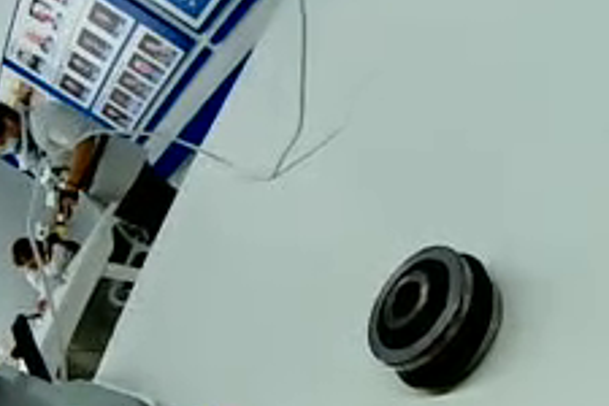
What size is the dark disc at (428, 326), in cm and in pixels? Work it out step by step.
Actual span: about 4.1 cm
Opposite edges: (393, 370), (481, 264)
Span in the image = sqrt((481 - 393)^2 + (370 - 264)^2) = 138 px
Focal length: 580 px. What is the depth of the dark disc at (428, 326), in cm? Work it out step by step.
Depth = focal length * actual span / span in the image = 580 * 4.1 / 138 = 17.2 cm
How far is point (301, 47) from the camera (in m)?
0.628
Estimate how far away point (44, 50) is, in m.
2.992
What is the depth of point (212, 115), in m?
3.207
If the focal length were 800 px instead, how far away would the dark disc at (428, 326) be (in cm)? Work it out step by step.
Depth = focal length * actual span / span in the image = 800 * 4.1 / 138 = 23.8 cm
